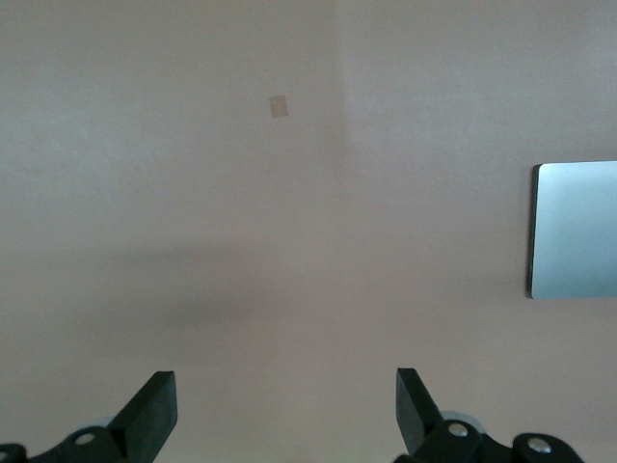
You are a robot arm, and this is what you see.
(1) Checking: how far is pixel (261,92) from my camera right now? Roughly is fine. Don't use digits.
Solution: fifty-four centimetres
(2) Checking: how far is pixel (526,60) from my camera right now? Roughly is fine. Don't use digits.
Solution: fifty-three centimetres
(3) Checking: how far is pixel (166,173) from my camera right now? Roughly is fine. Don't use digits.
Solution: fifty-six centimetres
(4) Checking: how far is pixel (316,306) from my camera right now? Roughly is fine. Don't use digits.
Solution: fifty-nine centimetres
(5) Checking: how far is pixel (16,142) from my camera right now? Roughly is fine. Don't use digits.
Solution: fifty-five centimetres
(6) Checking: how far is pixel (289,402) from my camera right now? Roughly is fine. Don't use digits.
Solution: sixty-two centimetres
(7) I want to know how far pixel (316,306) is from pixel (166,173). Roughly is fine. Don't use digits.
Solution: thirty-one centimetres
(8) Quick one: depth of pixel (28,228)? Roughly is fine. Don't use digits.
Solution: fifty-seven centimetres
